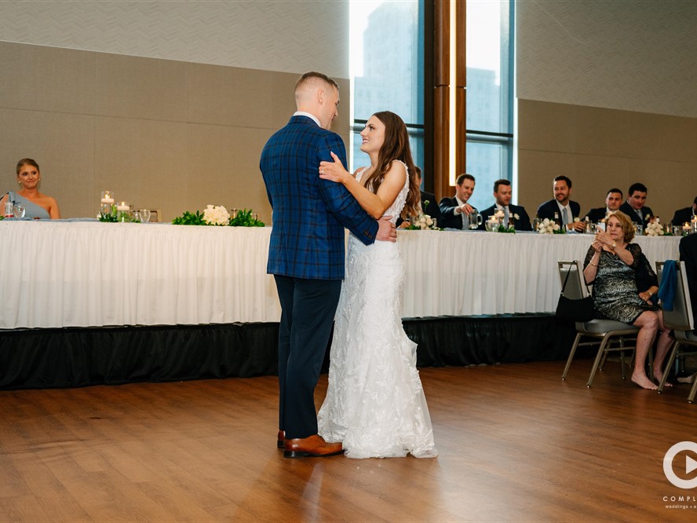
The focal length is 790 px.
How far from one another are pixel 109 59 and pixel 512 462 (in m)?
6.97

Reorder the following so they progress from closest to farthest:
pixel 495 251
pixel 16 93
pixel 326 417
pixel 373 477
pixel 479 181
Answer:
pixel 373 477
pixel 326 417
pixel 495 251
pixel 16 93
pixel 479 181

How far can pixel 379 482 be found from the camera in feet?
10.1

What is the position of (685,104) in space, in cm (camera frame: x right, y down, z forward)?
(535, -248, 1254)

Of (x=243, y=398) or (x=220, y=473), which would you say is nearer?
(x=220, y=473)

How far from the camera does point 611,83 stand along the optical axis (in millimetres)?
11887

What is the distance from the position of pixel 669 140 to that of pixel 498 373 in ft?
25.7

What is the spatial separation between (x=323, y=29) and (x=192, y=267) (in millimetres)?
5331

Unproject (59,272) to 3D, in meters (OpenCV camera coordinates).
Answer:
(-1.90, 0.07, 5.17)

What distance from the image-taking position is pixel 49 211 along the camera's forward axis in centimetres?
645

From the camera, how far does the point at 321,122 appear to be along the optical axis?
137 inches

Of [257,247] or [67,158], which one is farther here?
[67,158]

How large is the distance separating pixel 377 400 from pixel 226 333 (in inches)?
95.4

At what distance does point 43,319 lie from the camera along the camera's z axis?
5.14m

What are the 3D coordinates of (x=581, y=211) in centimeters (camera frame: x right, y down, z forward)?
(344, -74, 1166)

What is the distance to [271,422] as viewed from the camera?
424 centimetres

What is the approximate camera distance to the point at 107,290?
5.31m

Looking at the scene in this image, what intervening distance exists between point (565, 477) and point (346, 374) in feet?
3.41

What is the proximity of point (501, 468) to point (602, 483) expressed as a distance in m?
0.42

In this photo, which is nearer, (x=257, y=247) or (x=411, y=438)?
(x=411, y=438)

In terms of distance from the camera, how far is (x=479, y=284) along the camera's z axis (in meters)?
6.52

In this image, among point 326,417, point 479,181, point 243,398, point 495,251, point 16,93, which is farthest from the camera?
point 479,181

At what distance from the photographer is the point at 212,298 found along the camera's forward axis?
5.64 m
